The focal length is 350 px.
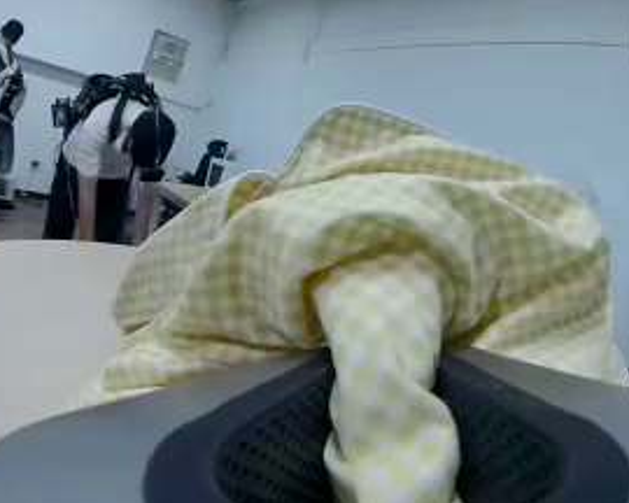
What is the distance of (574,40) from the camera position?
5.029ft

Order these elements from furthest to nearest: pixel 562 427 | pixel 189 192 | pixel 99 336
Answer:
pixel 189 192 → pixel 99 336 → pixel 562 427

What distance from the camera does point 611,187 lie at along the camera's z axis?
1459 mm

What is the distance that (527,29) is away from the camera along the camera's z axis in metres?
1.744

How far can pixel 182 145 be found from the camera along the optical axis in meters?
5.117

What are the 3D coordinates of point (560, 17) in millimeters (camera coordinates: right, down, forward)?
(1547, -1458, 1576)

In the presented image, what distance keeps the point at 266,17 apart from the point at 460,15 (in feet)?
9.721

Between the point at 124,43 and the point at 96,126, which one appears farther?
the point at 124,43

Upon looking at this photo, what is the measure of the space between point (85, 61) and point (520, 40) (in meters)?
4.887

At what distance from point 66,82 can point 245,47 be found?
7.925 feet

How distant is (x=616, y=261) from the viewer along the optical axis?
1.447 metres

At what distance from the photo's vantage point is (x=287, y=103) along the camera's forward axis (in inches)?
140.27

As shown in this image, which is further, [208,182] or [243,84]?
[243,84]

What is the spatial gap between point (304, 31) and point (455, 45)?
6.586 feet

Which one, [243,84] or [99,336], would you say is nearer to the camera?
[99,336]

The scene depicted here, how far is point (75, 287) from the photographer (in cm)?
79.1

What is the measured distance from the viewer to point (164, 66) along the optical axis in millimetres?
4477

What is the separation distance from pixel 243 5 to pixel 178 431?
5979 millimetres

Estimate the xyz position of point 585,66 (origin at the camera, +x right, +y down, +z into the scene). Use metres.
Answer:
(1.592, -1.050, 1.503)

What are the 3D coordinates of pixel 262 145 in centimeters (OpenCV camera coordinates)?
(-61.0, -116.8, 385.2)

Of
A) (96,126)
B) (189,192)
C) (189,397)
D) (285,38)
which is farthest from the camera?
(285,38)

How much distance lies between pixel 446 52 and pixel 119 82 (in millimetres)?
2166

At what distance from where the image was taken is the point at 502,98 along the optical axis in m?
1.916
